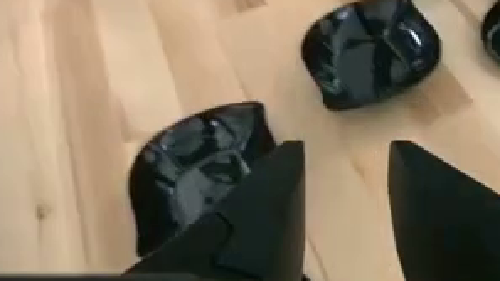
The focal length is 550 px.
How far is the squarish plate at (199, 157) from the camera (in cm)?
31.7
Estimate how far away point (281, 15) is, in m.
0.42
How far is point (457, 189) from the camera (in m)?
0.08
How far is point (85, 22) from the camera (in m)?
0.44
